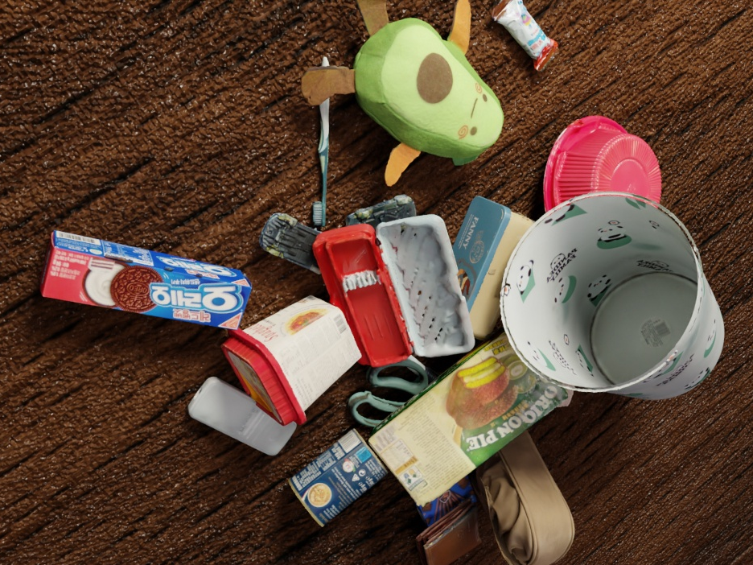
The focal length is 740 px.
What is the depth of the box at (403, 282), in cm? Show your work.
Edges: (365, 223), (398, 362)
Physical span ~ 16.8 cm
Apparent span = sqrt((398 - 365)**2 + (362 - 223)**2) = 143 px
Depth = focal length * physical span / apparent span = 740 * 16.8 / 143 = 86.9 cm
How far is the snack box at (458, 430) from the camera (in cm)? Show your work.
Edges: (392, 473), (532, 371)
Physical span ~ 22.2 cm
Apparent span = sqrt((532 - 392)**2 + (473 - 371)**2) = 173 px
Depth = focal length * physical span / apparent span = 740 * 22.2 / 173 = 95.0 cm
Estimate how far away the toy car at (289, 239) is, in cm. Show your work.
Edges: (259, 244), (319, 269)
Physical span ~ 7.6 cm
Apparent span = sqrt((319 - 259)**2 + (269 - 244)**2) = 65 px
Depth = focal length * physical span / apparent span = 740 * 7.6 / 65 = 86.5 cm
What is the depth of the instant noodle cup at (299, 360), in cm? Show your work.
Edges: (244, 387), (354, 338)
Physical span ~ 14.2 cm
Apparent span = sqrt((354 - 244)**2 + (387 - 338)**2) = 120 px
Depth = focal length * physical span / apparent span = 740 * 14.2 / 120 = 87.6 cm
